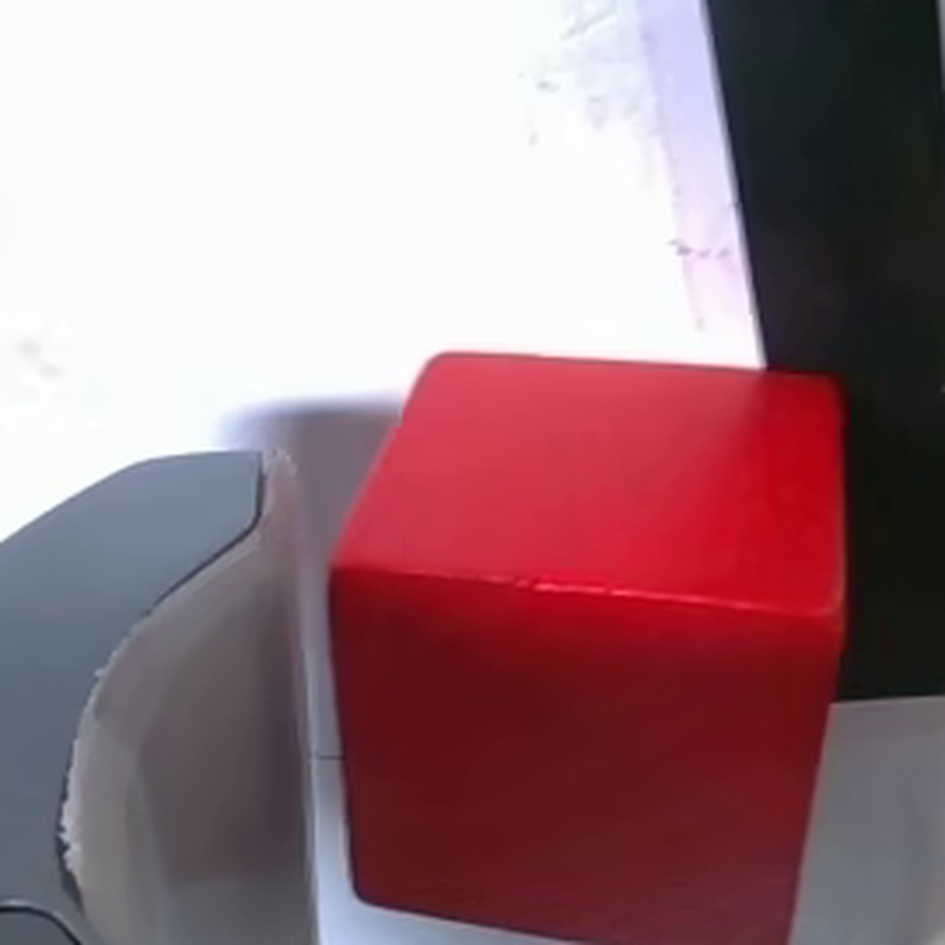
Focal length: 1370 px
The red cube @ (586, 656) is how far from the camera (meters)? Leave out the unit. 0.110
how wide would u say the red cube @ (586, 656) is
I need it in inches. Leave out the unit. 1.6
